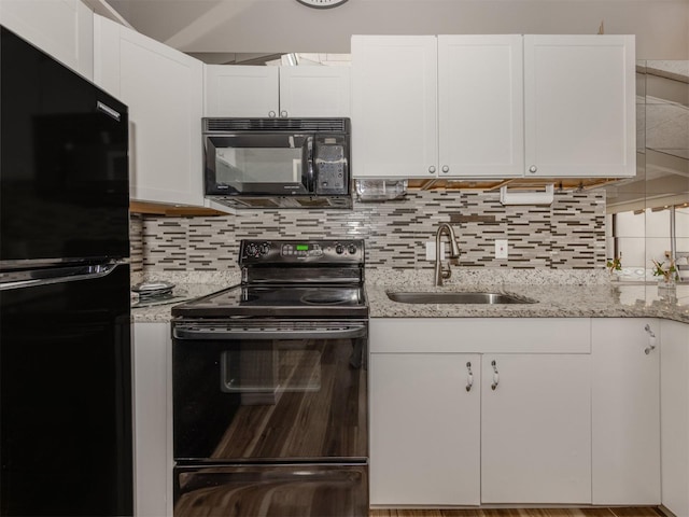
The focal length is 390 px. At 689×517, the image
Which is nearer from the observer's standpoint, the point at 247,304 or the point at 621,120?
the point at 247,304

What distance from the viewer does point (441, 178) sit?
1.87m

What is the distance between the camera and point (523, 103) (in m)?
1.82

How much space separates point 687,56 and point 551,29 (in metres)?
0.75

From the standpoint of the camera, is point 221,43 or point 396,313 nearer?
point 396,313

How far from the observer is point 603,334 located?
152 cm

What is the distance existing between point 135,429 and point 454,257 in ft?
5.29

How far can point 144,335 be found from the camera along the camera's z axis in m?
1.48

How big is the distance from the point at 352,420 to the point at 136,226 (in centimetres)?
154

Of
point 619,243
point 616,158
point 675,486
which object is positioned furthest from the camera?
point 619,243

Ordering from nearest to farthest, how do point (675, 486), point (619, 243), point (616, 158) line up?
point (675, 486), point (616, 158), point (619, 243)

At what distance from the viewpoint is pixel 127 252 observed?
122 centimetres

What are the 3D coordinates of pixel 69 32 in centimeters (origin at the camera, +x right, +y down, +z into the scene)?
(-97, -80, 140)

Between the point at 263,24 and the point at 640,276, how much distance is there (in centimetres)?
251

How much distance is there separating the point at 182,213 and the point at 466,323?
1576mm

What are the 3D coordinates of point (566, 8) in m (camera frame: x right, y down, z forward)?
(1.24, -1.40, 2.21)

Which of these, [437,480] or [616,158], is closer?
[437,480]

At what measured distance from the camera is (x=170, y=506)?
1476 millimetres

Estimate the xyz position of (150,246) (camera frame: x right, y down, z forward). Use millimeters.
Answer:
(-1076, -69, 2188)

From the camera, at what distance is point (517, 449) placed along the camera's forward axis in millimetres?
1527

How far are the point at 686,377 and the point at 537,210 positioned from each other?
1.03 meters

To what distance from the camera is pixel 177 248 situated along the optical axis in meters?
2.19

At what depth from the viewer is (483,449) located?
1.53 metres
